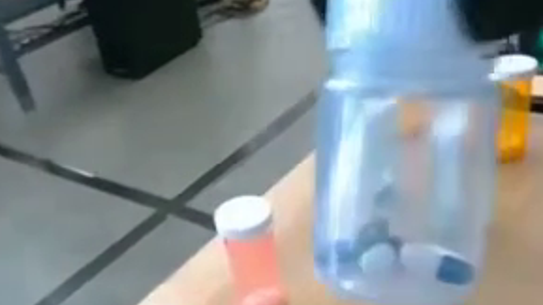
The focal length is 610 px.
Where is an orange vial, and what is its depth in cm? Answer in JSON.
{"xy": [245, 213], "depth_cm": 27.7}
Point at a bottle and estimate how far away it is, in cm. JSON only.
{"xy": [408, 106], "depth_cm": 11.2}
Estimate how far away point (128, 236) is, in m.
2.169
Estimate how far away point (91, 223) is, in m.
2.277
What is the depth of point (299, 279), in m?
0.327
